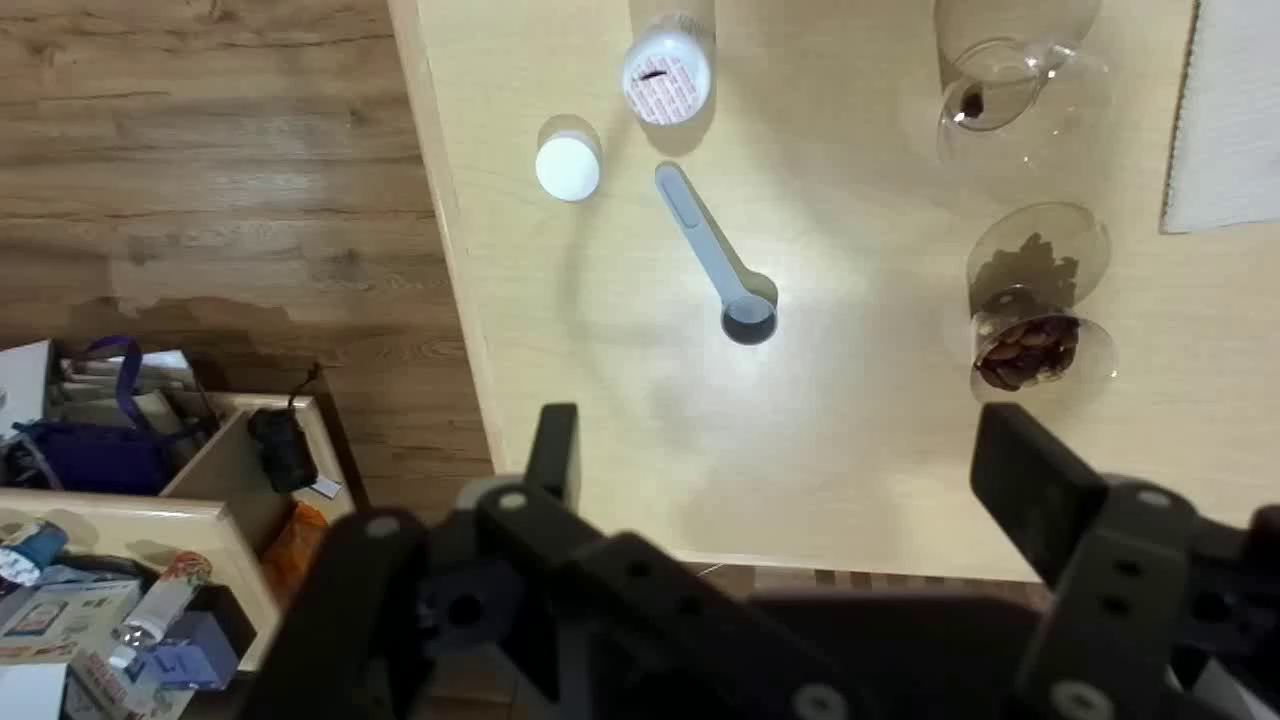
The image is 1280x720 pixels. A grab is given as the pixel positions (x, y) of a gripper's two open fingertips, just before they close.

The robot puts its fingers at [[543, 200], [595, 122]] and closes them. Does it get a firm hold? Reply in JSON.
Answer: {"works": true}

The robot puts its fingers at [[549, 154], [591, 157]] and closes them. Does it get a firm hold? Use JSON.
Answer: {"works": false, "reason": "too_narrow"}

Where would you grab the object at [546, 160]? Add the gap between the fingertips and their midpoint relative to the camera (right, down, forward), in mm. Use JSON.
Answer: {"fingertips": [[531, 136], [611, 190]], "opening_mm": 65, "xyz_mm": [-50, -136, 503]}

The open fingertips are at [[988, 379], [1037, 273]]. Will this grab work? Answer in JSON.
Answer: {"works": true}

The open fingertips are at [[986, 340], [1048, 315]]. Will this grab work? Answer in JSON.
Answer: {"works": false, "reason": "too_narrow"}

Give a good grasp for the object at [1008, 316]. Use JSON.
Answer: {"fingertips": [[954, 356], [1084, 298]]}

